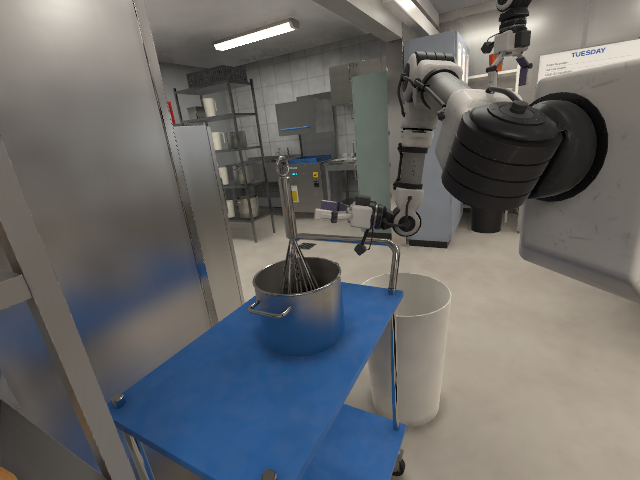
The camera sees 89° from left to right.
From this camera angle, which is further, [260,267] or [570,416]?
[260,267]

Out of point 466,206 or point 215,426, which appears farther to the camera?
point 466,206

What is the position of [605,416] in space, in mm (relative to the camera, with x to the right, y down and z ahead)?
(1251, 774, 1423)

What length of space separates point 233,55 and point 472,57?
131.50 inches

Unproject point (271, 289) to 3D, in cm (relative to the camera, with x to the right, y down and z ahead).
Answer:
(-13.6, 13.9, 91.1)

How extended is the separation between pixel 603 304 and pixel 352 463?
215.3cm

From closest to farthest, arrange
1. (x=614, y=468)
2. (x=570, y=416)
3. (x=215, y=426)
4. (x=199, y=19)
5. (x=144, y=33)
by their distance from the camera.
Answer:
1. (x=215, y=426)
2. (x=144, y=33)
3. (x=614, y=468)
4. (x=570, y=416)
5. (x=199, y=19)

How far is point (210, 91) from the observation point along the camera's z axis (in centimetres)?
418.2

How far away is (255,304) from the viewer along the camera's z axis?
752 millimetres

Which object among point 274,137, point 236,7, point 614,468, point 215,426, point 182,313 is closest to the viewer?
point 215,426

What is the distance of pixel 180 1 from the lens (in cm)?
285.6

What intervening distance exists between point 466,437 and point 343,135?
4486 mm

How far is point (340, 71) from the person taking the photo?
4.50 m

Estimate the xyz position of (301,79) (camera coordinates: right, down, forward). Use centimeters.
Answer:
(-29.3, -254.1, 514.1)

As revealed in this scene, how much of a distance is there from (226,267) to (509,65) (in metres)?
4.17

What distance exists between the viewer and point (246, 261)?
3.65 meters

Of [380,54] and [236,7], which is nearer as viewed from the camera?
[236,7]

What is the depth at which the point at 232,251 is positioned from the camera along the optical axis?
5.304ft

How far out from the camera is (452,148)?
388mm

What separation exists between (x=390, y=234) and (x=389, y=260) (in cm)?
58.1

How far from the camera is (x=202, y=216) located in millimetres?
1438

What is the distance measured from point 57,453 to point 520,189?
71.8 cm

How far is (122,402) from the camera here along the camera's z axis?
68.4cm
